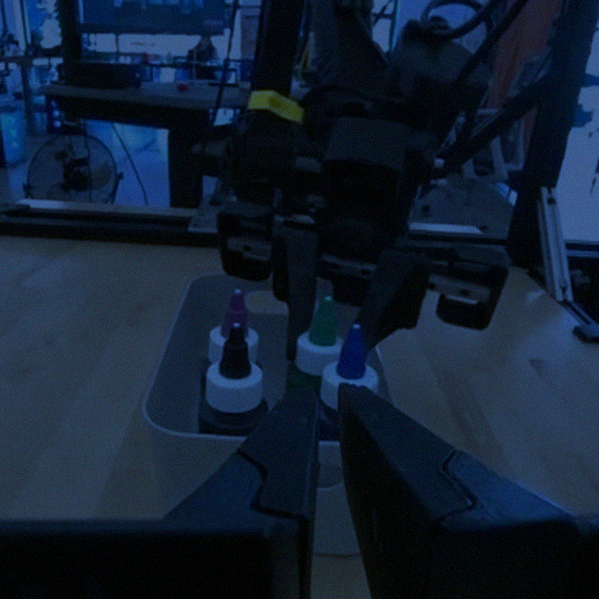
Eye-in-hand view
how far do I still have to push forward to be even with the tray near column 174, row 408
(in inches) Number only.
7.3
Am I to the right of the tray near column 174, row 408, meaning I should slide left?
Yes
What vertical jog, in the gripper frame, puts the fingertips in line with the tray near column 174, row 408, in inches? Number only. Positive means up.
-4.4
